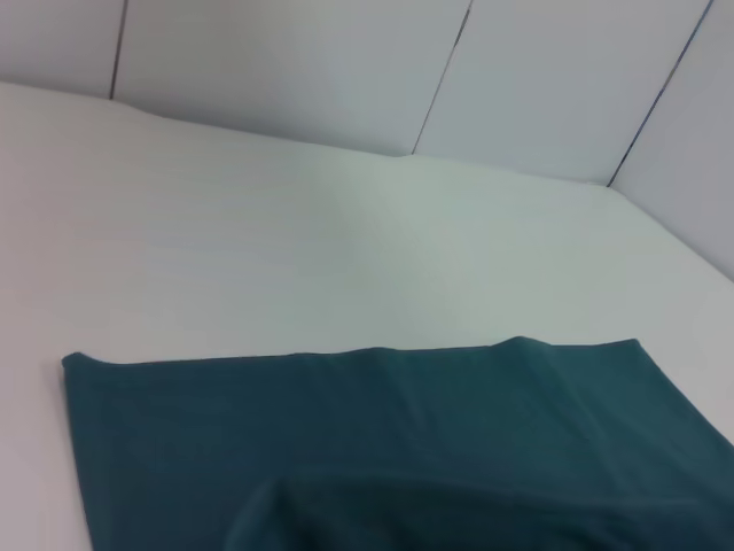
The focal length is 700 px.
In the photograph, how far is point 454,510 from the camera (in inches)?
17.12

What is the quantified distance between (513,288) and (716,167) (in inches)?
18.44

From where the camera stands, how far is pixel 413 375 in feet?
1.761

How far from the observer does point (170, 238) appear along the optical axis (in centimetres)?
59.0

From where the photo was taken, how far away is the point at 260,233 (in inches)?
25.54

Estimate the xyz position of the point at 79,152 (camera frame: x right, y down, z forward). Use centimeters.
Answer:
(-26.4, -12.1, 66.7)

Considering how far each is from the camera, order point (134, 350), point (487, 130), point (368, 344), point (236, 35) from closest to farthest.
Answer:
point (134, 350), point (368, 344), point (236, 35), point (487, 130)

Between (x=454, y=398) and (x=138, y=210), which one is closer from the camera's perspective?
(x=454, y=398)

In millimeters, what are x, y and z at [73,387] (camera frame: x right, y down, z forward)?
(-168, 63, 416)

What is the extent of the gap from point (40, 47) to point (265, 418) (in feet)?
1.697

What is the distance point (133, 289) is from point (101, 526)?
8.08 inches

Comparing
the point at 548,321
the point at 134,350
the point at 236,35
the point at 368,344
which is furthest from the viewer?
the point at 236,35

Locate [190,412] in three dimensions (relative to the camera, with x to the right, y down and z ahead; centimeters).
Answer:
(-10.3, 8.1, 43.0)

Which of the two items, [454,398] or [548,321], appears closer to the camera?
[454,398]

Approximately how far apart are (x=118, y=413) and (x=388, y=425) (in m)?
0.176

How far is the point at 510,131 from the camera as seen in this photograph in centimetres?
100.7

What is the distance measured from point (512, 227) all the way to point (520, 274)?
0.124m

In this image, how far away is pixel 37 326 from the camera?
45.1 centimetres

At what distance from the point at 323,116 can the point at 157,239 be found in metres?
0.373

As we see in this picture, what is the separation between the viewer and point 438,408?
0.514 m

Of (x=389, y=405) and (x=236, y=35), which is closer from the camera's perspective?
(x=389, y=405)

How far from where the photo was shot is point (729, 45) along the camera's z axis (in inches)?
38.65

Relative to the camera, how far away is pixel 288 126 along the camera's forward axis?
2.888ft
